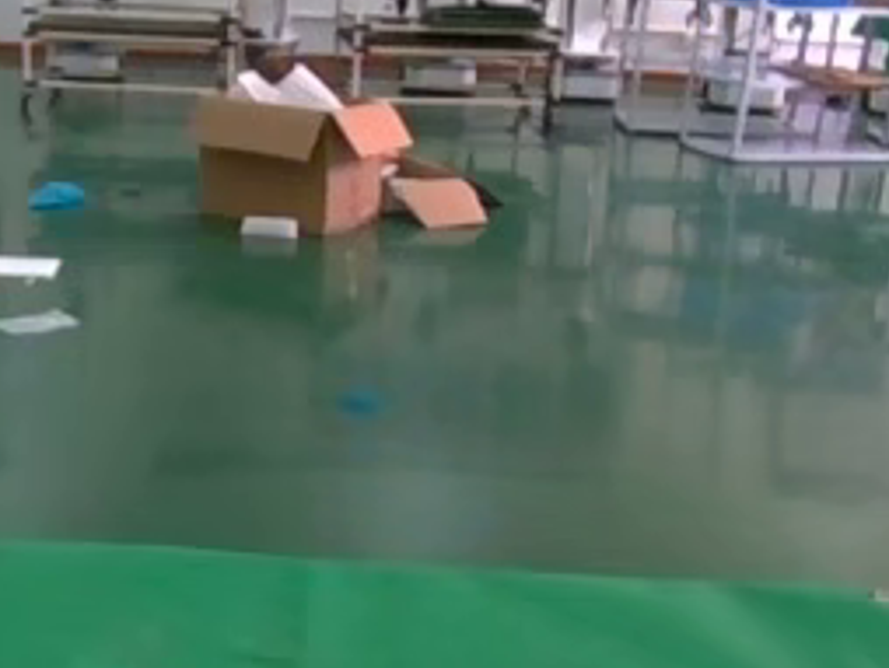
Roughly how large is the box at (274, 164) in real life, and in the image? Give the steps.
Physical size ≈ 58.5 cm
Opposite edges: (202, 161), (384, 169)
Apparent size = √((384 - 202)² + (169 - 161)²) = 182 px
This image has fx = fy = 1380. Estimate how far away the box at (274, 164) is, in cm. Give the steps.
Distance = focal length · physical size / apparent size = 1380 · 58.5 / 182 = 443.6 cm
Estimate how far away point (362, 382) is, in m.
3.443
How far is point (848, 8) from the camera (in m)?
6.168
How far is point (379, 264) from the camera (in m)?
4.412
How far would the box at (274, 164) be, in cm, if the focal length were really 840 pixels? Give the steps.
Distance = focal length · physical size / apparent size = 840 · 58.5 / 182 = 270.0 cm
